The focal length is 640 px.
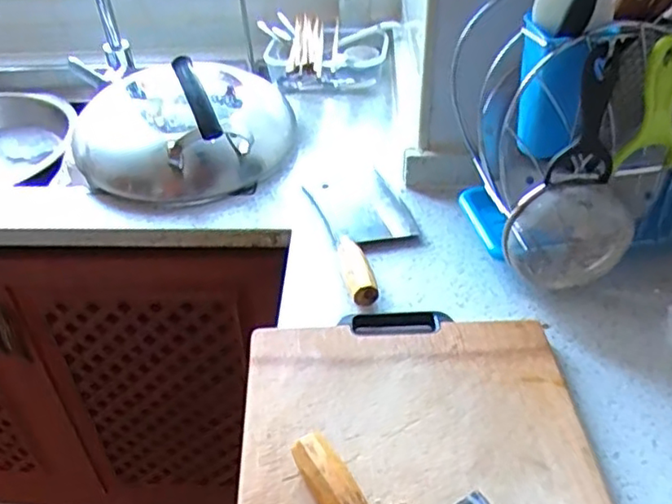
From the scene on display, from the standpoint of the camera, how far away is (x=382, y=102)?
3.422 ft

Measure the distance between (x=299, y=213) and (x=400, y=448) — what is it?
343 mm

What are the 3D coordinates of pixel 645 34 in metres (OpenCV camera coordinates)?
(0.267, -0.188, 0.567)

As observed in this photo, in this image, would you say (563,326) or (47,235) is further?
(47,235)

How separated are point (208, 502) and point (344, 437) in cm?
83.2

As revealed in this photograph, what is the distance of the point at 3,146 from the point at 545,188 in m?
0.98

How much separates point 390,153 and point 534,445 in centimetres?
61.1

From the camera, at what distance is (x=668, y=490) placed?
516mm

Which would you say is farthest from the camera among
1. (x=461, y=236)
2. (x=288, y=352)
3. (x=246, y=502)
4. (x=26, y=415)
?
(x=26, y=415)

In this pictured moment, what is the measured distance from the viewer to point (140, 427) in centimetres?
105.8

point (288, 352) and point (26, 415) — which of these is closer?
point (288, 352)

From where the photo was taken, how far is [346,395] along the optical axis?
1.841 ft

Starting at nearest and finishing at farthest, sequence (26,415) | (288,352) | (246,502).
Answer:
(246,502) < (288,352) < (26,415)

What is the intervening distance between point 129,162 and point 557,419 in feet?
1.95

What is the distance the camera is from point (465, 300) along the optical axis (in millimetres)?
684

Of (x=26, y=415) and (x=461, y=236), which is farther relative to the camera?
(x=26, y=415)

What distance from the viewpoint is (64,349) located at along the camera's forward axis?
935 mm

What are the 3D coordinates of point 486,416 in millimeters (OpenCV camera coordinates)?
(125, 137, 546)

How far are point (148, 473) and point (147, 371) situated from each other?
0.909 feet

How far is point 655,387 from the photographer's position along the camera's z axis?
0.59 metres

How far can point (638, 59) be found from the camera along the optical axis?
0.59 meters

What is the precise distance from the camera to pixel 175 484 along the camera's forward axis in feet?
3.88

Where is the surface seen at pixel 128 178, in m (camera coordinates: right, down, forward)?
(-0.277, -0.098, 0.833)
